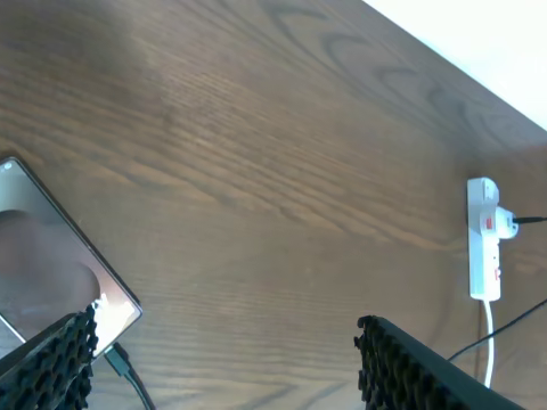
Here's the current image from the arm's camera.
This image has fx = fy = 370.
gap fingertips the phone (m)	0.243
